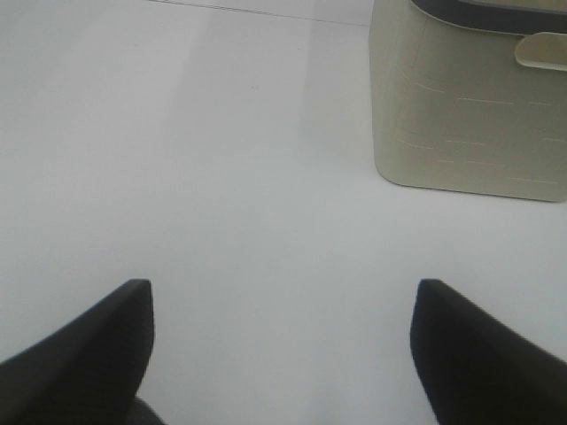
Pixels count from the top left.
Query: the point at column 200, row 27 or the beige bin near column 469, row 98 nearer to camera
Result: the beige bin near column 469, row 98
